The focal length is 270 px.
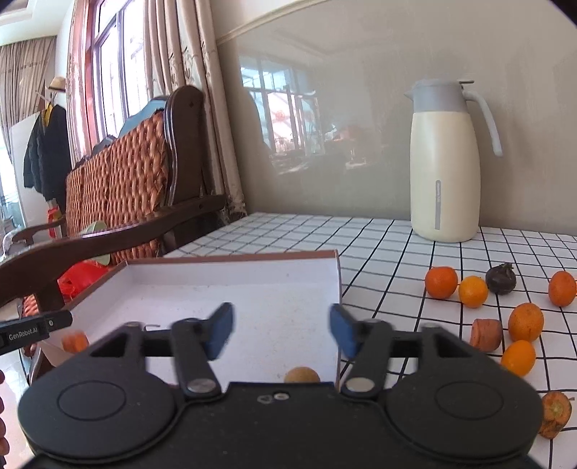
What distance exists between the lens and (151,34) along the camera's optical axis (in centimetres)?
65.6

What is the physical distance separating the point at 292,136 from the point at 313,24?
1.012 ft

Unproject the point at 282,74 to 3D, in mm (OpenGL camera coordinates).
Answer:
(0, 438, -593)

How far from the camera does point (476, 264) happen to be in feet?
1.037

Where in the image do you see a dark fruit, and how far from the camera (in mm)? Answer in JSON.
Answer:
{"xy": [500, 279], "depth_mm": 238}

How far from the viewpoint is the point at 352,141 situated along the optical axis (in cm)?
56.7

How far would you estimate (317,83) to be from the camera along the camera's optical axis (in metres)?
0.554

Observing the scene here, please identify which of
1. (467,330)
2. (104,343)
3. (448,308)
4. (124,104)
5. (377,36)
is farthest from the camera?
(124,104)

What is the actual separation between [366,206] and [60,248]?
25.92 inches

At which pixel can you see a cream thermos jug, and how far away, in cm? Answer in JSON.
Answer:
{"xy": [445, 162], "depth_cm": 35.3}

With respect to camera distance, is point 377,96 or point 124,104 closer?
point 377,96

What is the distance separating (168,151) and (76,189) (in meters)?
1.187

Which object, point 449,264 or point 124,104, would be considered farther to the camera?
point 124,104

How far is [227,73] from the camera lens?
678 mm

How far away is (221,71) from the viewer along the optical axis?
2.232ft

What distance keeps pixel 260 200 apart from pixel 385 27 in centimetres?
57.9

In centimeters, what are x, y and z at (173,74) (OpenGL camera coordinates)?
(-34.7, 54.6, -68.7)

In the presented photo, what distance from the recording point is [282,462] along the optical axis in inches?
1.41

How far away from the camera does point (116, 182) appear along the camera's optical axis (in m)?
0.865
